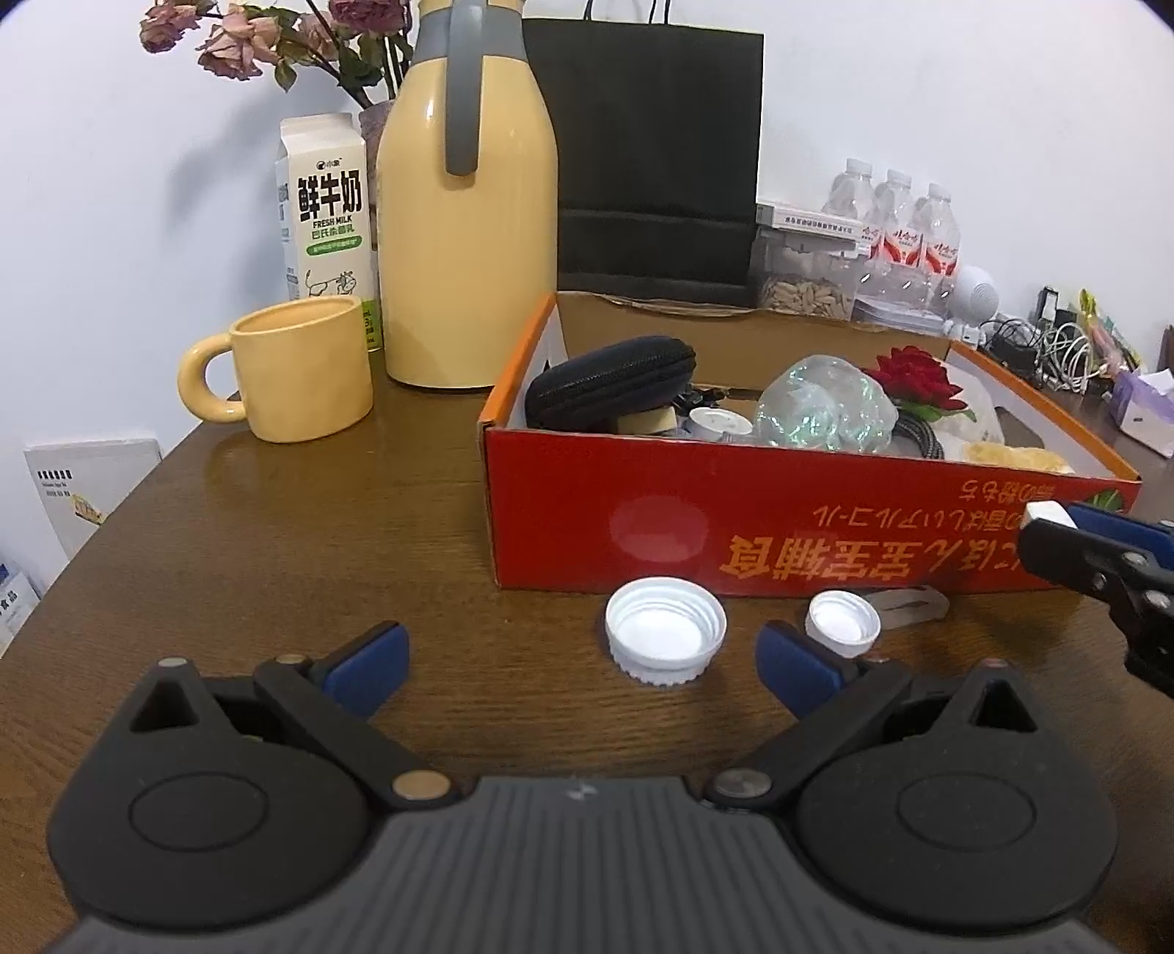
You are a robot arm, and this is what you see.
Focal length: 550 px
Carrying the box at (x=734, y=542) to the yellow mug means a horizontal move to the left in the frame.
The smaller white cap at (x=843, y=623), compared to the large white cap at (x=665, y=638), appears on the right side in the image.
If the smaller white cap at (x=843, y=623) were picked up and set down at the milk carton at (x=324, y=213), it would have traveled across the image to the left.
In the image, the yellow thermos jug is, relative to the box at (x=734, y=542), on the left.
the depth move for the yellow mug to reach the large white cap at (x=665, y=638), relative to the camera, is closer
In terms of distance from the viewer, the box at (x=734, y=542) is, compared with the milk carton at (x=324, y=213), closer.
